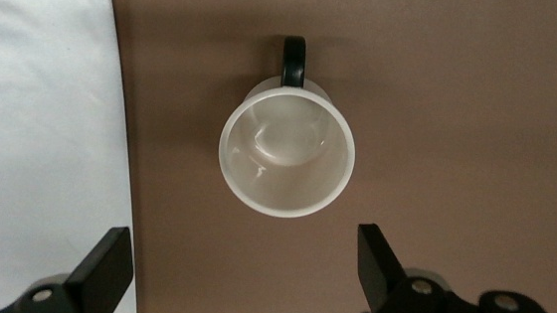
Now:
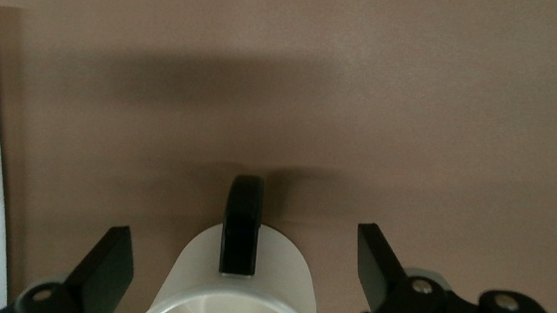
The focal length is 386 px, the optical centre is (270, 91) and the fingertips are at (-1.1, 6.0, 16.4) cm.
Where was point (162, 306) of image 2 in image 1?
[240, 109]
